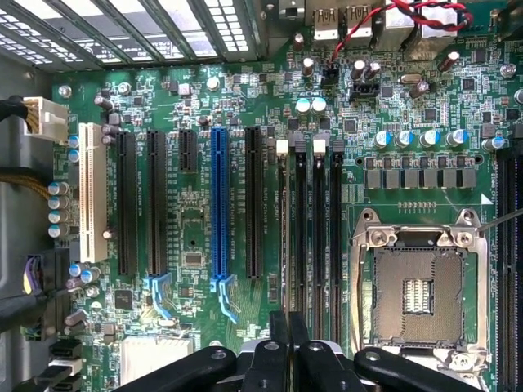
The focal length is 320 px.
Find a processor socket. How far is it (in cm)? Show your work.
Position in the image: (417, 287)
Edges: (350, 296), (489, 296)
Span in the image = 489 - 350 = 139 px
Real span ~ 7.9 cm
Distance from the camera = focal length * real span / span in the image = 320 * 7.9 / 139 = 18.2 cm
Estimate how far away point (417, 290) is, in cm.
18.7
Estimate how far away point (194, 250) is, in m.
0.204
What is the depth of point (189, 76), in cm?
20.3
